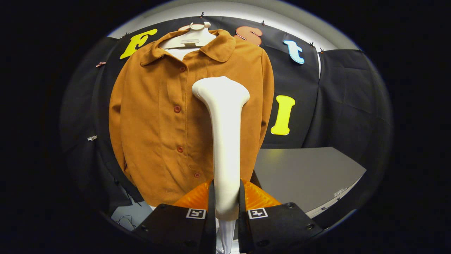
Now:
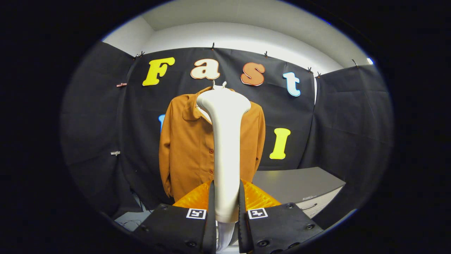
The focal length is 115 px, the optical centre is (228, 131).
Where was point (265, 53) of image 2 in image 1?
[261, 22]
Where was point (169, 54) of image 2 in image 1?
[152, 27]
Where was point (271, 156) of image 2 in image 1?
[273, 131]
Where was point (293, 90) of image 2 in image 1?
[296, 57]
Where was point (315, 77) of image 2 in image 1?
[318, 52]
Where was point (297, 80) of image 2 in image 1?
[300, 49]
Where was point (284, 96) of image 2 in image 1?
[286, 61]
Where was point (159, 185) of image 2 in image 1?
hidden
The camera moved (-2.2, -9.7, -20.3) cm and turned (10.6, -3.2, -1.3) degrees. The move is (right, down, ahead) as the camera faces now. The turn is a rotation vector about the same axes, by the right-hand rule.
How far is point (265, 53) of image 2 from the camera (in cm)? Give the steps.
Same point in image 1: (261, 22)
Lens distortion: too large to triangulate
Estimated depth ≈ 80.7 cm
